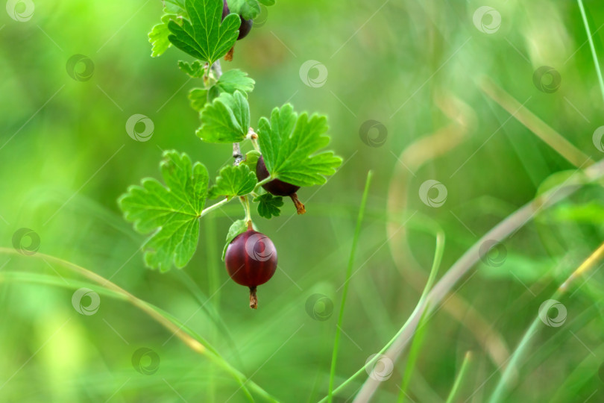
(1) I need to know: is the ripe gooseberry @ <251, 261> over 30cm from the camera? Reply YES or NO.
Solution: NO
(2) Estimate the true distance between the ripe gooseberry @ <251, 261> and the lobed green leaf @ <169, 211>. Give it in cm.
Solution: around 2.5cm
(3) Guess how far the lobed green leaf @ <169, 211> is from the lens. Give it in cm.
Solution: around 18.9cm
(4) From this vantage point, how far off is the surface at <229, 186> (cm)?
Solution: around 18.7cm
